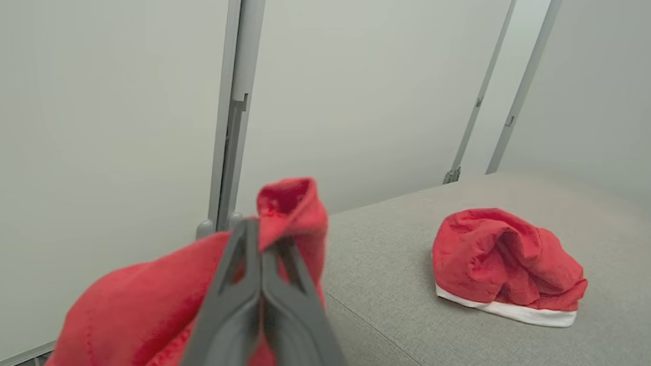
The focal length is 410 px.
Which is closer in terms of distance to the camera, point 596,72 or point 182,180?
point 182,180

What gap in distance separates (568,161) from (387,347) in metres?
1.16

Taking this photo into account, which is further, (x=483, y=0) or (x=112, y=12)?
(x=483, y=0)

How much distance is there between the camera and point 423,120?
1.34 m

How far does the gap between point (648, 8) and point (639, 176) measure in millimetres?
444

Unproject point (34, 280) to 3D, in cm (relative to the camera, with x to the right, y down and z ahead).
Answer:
(-45.9, 15.4, 58.7)

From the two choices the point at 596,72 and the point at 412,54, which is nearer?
the point at 412,54

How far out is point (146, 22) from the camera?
585 millimetres

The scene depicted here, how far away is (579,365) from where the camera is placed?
17.94 inches

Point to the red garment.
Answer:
[120,351]

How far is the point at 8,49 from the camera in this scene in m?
0.46

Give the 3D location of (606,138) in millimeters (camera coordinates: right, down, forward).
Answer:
(804, -127, 1285)

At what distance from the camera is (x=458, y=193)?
90.9cm

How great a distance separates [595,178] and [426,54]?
25.22 inches

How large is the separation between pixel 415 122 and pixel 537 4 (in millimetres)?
538

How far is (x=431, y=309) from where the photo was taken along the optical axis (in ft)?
1.65

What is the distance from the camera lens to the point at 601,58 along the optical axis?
127.5cm

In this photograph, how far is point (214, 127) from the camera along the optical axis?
75.3 centimetres
